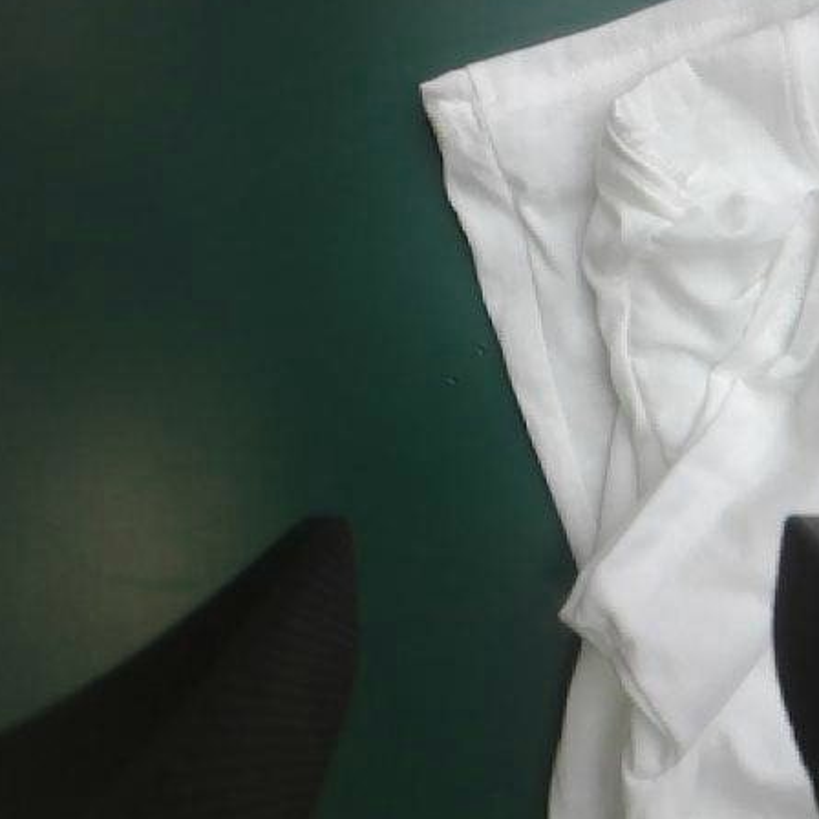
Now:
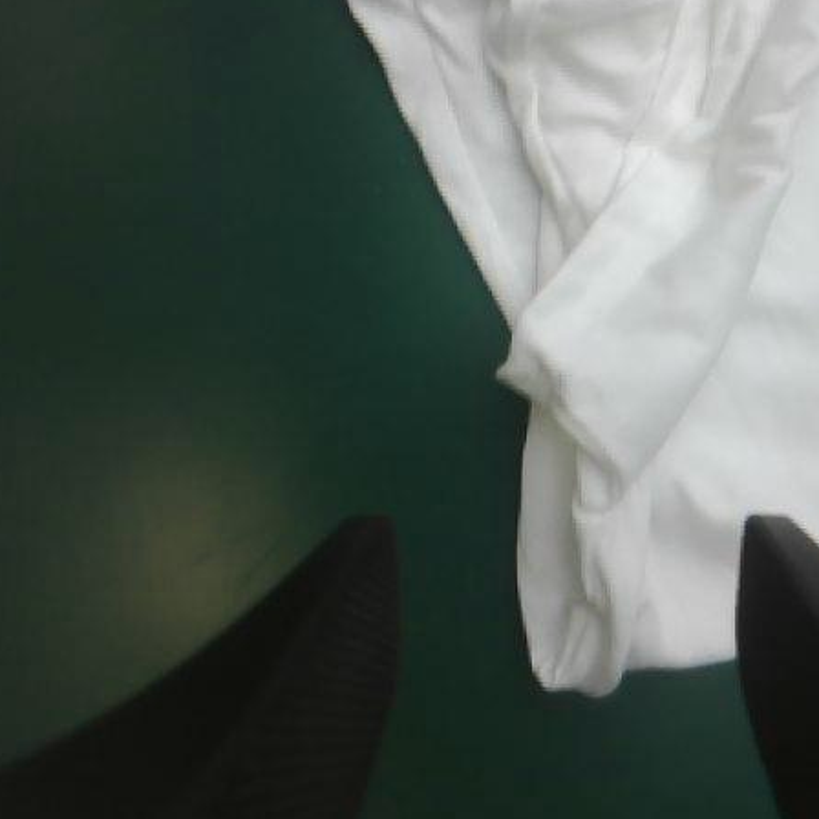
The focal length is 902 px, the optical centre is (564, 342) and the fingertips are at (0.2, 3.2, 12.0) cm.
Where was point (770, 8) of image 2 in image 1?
out of view
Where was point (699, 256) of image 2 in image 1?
[777, 513]
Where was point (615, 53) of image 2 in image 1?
[714, 283]
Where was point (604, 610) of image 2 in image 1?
out of view
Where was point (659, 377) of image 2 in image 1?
[725, 646]
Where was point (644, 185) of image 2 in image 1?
[726, 422]
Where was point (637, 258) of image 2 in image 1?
[713, 504]
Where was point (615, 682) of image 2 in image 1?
out of view
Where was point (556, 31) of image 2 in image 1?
[661, 258]
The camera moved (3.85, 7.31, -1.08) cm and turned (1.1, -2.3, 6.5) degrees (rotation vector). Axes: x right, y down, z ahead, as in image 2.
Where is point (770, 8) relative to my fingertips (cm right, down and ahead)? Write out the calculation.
In image 1: out of view, so can't triangulate
Depth: about 28.6 cm
Right of the camera = (x - centre x) * depth / focal length = (770 - 564) * 28.6 / 902 = 6.5 cm
Down from the camera = (y - centre y) * depth / focal length = (8 - 342) * 28.6 / 902 = -10.6 cm
From the fingertips = (right, down, depth) - fingertips = (6.5, -10.6, 28.6) - (0.2, 3.2, 12.0) = (6.3, -13.8, 16.6) cm
Between the fingers? no
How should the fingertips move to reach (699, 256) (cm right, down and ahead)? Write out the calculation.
In image 1: (777, 513)
Lens distortion: small
With the camera's turn undone = (777, 513) rotated by (-1.1, 2.3, -6.5) degrees = (836, 505)
Shift in y = 505 - 256 = 249 px
Pixels from centre = 505 - 342 = 163 px
Depth = (focal length * move down - pixels from centre * move ahead) / shift = (902 * 7.31 - 163 * (-1.08)) / 249 = (6593.62 - (-176.04)) / 249 = 6769.66 / 249 = 27.2 cm
Right of the camera = (x - centre x) * depth / focal length = (699 - 564) * 27.2 / 902 = 4.1 cm
Down from the camera = (y - centre y) * depth / focal length = (256 - 342) * 27.2 / 902 = -2.6 cm
From the fingertips = (right, down, depth) - fingertips = (4.1, -2.6, 27.2) - (0.2, 3.2, 12.0) = (3.9, -5.8, 15.2) cm
Between the fingers? no
